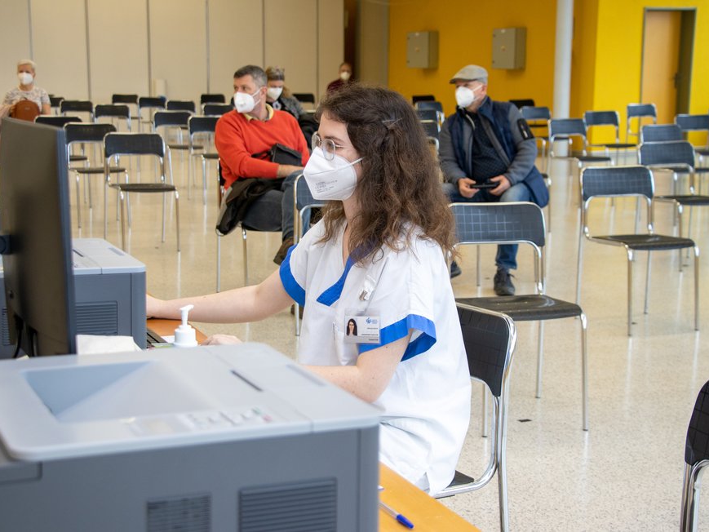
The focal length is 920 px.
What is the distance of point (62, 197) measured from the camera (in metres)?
1.04

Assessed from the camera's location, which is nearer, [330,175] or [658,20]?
[330,175]

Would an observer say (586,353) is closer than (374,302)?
No

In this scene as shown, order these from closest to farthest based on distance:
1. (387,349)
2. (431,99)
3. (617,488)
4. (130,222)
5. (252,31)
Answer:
(387,349) → (617,488) → (130,222) → (431,99) → (252,31)

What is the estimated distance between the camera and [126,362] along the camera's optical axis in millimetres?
992

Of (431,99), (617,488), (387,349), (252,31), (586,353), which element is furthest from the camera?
(252,31)

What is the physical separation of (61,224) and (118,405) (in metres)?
0.24

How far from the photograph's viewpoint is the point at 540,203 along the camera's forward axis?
5300mm

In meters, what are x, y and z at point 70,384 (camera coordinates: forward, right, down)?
(0.97, -0.30, 0.13)

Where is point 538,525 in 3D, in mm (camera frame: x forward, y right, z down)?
(2537, 507, 713)

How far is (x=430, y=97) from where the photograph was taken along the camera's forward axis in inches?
525

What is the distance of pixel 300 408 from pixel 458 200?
4.60 meters

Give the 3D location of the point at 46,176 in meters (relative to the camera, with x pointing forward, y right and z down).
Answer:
(1.09, -0.37, -0.11)

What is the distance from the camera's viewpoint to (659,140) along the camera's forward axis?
804cm

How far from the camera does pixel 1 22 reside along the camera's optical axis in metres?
14.3

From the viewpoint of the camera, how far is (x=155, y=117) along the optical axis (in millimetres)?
9612

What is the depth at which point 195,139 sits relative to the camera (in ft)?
46.5

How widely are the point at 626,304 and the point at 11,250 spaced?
421 cm

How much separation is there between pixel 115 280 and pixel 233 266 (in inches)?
165

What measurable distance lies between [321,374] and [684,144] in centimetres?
573

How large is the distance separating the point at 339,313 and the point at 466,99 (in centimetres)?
379

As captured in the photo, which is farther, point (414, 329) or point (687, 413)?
point (687, 413)

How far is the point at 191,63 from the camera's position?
1560 cm
